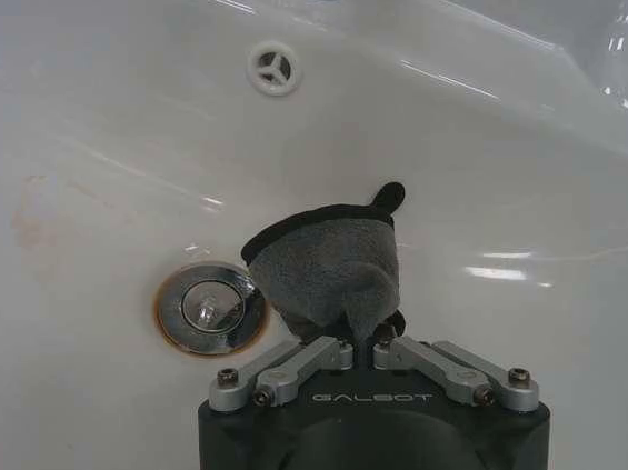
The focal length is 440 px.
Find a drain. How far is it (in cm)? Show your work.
Location: (211, 309)
Opposite edges: (156, 308), (266, 308)
Size in the image = 266 - 156 = 110 px
Physical size ~ 5.8 cm
Distance = focal length * physical size / size in the image = 440 * 5.8 / 110 = 23.2 cm
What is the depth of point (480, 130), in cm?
22.9
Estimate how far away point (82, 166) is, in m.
0.238
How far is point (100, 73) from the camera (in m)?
0.228
